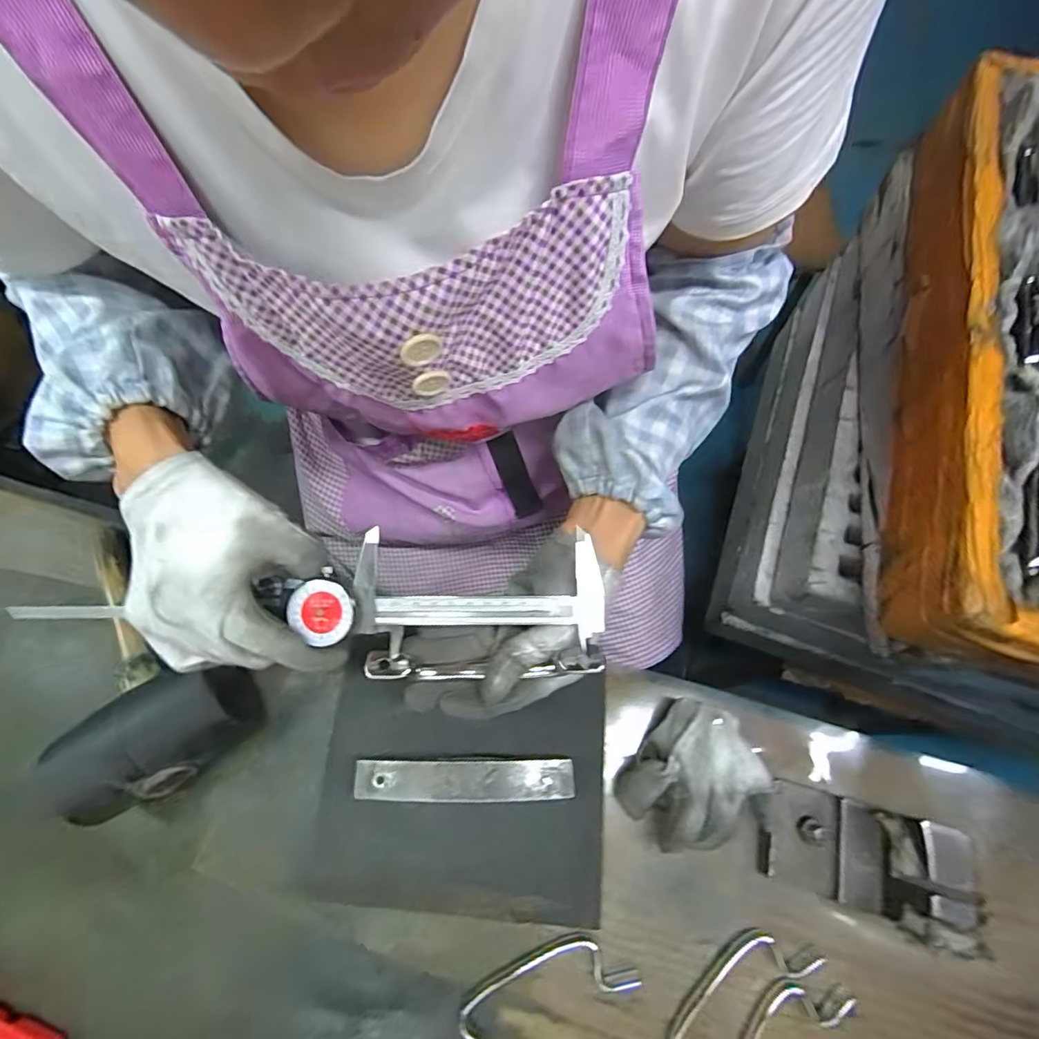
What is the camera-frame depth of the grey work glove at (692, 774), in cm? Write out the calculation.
Edge pixels: (741, 725), (653, 833)
Actual size parallel to the image plane ≈ 9.6 cm
Size in the image = √((741 - 653)² + (833 - 725)²) = 139 px
Focal length ≈ 490 px
Distance from the camera = focal length × actual size / size in the image = 490 × 9.6 / 139 = 33.8 cm
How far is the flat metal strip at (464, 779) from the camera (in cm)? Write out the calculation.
Edge pixels: (353, 780), (574, 780)
Actual size parallel to the image plane ≈ 14.9 cm
Size in the image = 574 - 353 = 221 px
Distance from the camera = focal length × actual size / size in the image = 490 × 14.9 / 221 = 33.0 cm
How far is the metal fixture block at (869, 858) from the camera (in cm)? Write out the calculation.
Edge pixels: (757, 828), (980, 893)
Actual size parallel to the image plane ≈ 14.8 cm
Size in the image = √((980 - 757)² + (893 - 828)²) = 232 px
Distance from the camera = focal length × actual size / size in the image = 490 × 14.8 / 232 = 31.3 cm
